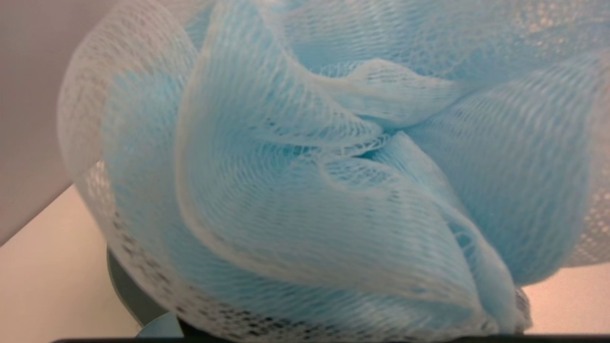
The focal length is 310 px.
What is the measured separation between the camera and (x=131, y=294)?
155 millimetres

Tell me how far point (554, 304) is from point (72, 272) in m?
0.254

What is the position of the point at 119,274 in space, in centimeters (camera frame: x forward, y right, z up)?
(16.0, -9.7, -5.3)

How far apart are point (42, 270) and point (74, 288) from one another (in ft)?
0.076

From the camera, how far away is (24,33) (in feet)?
0.421

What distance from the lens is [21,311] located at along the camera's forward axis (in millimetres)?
160

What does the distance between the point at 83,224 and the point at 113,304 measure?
5.2 centimetres

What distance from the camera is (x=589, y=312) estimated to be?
0.150 m

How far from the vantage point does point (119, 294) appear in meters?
0.158

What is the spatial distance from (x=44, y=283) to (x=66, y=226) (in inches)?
1.22

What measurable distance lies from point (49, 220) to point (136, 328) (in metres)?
0.086

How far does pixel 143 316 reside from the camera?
0.150m

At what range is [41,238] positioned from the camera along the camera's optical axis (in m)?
0.175

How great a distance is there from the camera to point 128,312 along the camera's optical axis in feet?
0.516

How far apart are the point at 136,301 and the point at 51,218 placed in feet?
0.258

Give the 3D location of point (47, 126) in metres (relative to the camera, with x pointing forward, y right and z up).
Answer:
(0.158, -0.134, 0.024)

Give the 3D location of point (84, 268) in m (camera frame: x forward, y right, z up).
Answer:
(0.167, -0.121, -0.053)

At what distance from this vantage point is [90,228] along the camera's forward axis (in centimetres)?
17.6
